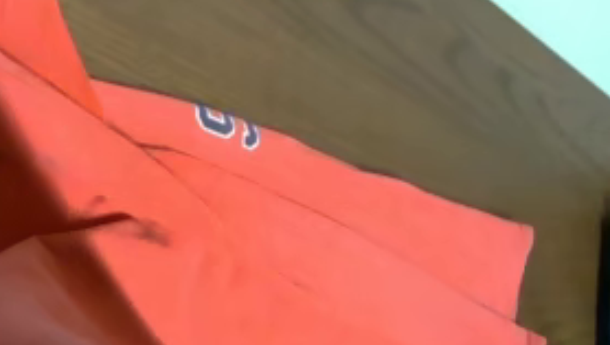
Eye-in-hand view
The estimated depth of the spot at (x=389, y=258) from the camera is 52.3 centimetres.
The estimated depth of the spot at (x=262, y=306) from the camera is 44.0 centimetres.
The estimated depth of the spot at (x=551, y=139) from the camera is 79.5 centimetres.
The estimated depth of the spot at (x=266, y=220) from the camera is 44.5 centimetres.
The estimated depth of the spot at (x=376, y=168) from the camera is 56.2 centimetres.
